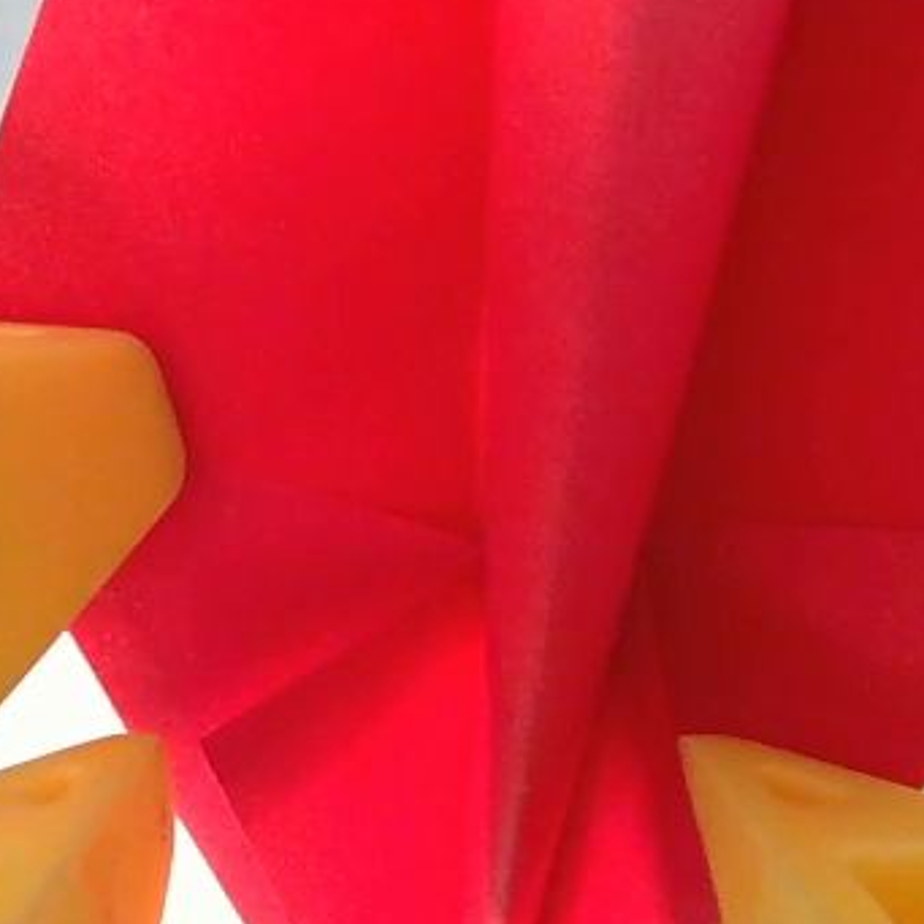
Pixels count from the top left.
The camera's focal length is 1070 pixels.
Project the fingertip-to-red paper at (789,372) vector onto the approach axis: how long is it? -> 15 mm
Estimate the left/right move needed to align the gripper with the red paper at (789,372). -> 32 mm right
